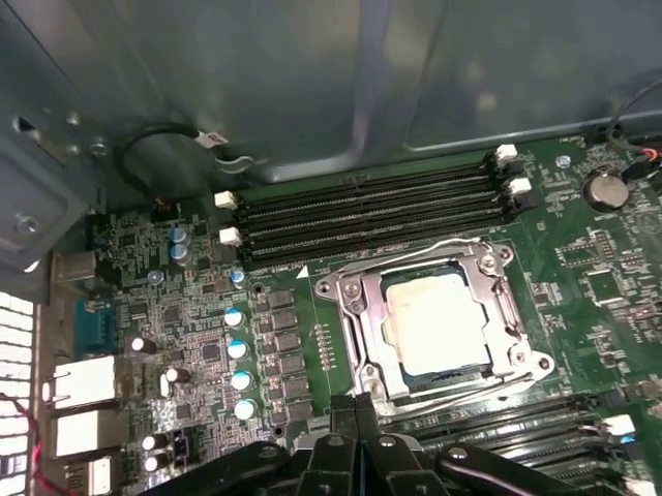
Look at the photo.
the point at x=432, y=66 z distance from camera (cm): 16.7
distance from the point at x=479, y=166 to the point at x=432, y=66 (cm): 7.5
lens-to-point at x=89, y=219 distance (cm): 21.5
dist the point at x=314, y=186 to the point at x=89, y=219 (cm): 12.0
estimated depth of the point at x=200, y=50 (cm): 14.1
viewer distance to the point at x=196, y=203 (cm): 21.9
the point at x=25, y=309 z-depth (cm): 15.6
